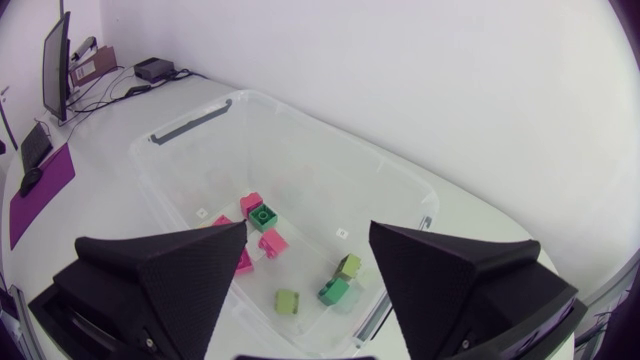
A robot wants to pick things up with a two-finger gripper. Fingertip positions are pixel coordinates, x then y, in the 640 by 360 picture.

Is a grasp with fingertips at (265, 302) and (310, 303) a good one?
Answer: Yes

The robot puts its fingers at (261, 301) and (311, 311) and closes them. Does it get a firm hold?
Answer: Yes

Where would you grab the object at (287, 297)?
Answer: [[267, 301], [307, 303]]

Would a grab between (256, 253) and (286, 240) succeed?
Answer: Yes

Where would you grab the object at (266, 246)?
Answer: [[256, 254], [285, 237]]

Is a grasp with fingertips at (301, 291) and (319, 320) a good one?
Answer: No

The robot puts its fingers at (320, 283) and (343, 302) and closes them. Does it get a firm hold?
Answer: Yes

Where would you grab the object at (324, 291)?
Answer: [[316, 283], [345, 304]]

